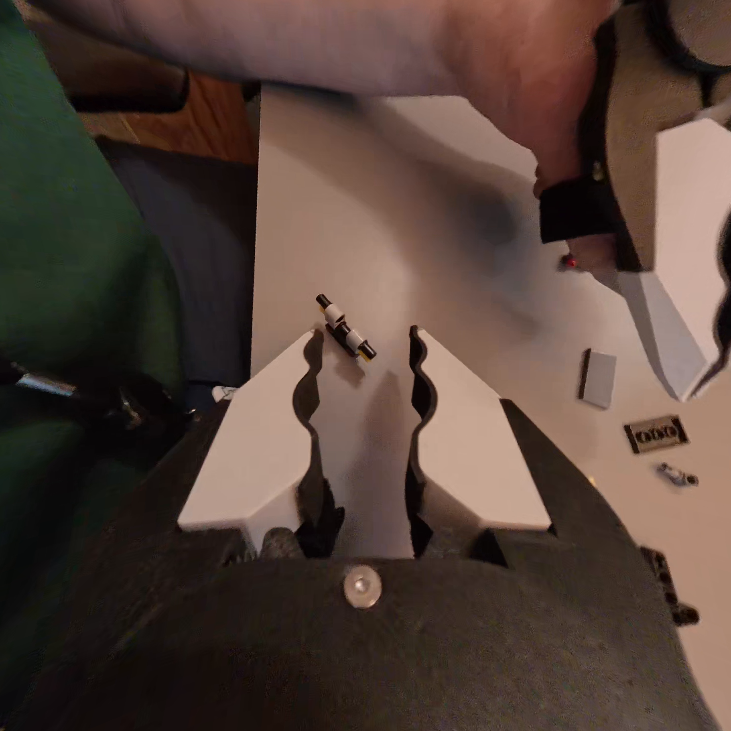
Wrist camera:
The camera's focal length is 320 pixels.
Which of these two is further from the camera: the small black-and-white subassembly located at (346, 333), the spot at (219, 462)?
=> the small black-and-white subassembly located at (346, 333)
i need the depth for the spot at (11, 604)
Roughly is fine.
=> approximately 111mm
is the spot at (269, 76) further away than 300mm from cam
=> no
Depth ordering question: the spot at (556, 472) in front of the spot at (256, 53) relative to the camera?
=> yes
